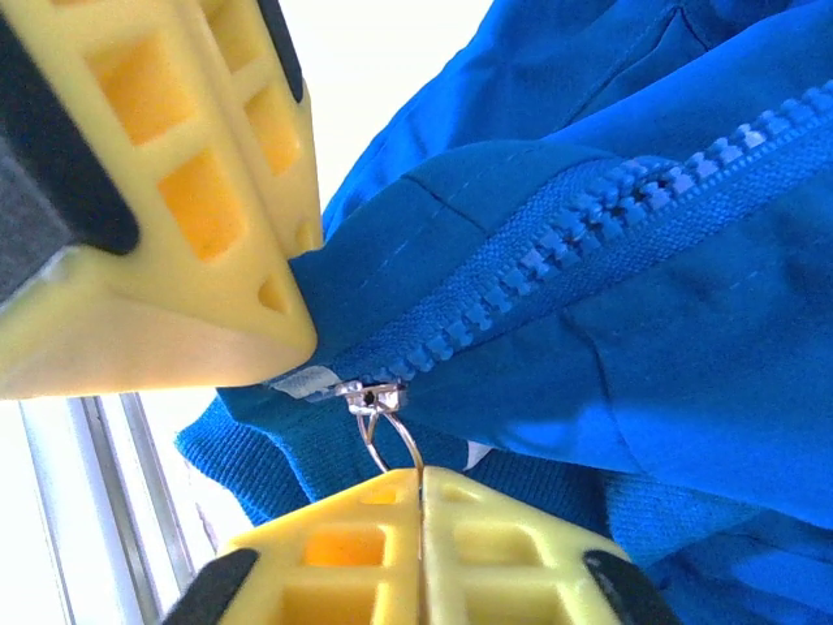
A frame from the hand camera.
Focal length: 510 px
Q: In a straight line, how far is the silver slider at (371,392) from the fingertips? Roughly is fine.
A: 2 cm.
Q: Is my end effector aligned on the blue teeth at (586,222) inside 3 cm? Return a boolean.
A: False
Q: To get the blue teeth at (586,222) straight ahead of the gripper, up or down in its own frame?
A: Up.
